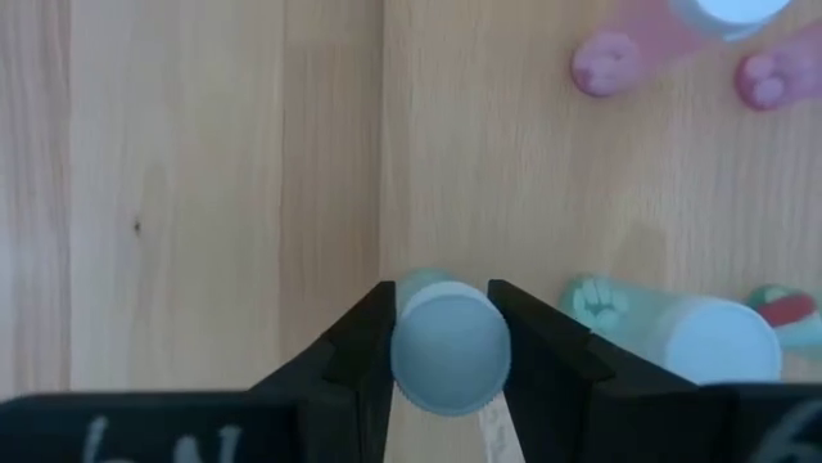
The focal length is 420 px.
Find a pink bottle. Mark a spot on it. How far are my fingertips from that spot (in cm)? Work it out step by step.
Where the fingertips would meet: pixel (450, 302), depth ≈ 10.9 cm
Pink bottle: pixel (780, 72), depth ≈ 13.6 cm
Forward = object depth − fingertip depth = 13.6 − 10.9 = 2.7 cm
Right of the fingertips ≈ 11.2 cm
Down from the fingertips ≈ -7.1 cm
Distance = √(forward² + right² + down²) = √(2.7² + 11.2² + (-7.1)²) = 13.5 cm
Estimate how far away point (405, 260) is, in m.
0.146
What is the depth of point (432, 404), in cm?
8.2
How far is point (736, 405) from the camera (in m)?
0.036
